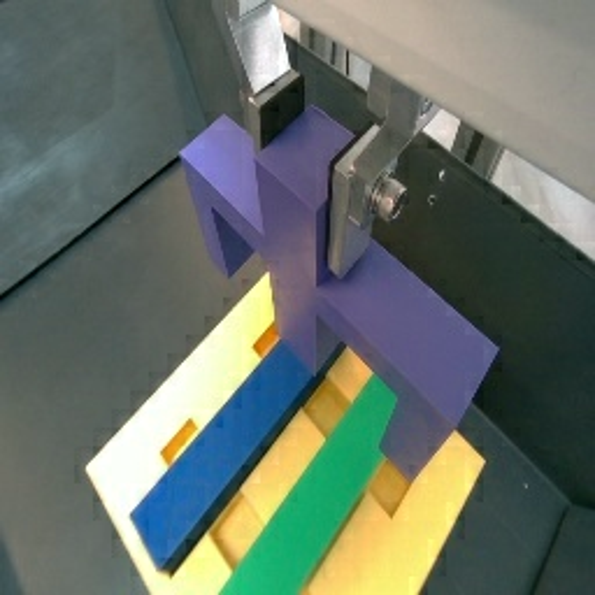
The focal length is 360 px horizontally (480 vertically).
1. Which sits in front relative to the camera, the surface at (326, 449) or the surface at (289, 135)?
the surface at (289, 135)
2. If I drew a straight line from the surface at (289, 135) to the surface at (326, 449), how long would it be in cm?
about 18.8 centimetres
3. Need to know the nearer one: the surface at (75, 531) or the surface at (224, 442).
the surface at (224, 442)
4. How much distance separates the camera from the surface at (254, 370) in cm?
about 29.4 centimetres
